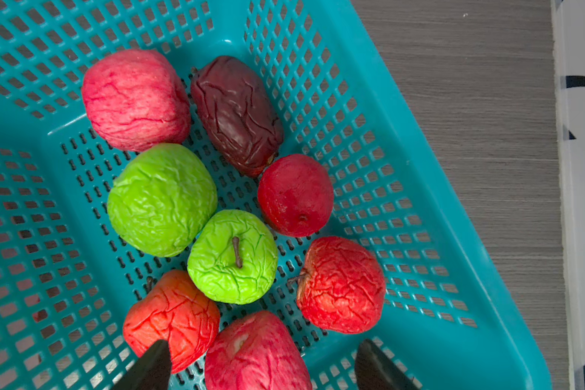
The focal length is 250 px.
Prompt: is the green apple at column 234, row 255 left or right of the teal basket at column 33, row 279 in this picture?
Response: Right

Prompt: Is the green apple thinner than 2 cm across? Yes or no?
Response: No

